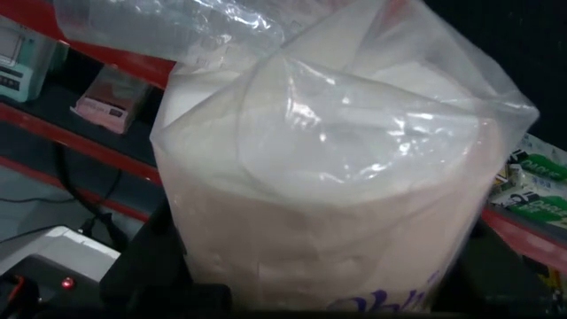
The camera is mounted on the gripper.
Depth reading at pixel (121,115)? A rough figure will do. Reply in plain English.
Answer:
Looks like 27in.
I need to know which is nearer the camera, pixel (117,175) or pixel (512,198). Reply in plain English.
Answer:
Pixel (512,198) is closer.
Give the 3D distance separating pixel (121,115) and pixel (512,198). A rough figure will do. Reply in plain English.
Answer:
Straight line: 30in.
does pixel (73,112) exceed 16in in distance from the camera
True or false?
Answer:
true
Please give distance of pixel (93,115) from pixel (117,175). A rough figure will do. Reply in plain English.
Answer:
Estimated: 16in.
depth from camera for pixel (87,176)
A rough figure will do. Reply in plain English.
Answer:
39in or so.
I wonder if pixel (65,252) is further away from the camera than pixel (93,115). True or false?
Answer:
true
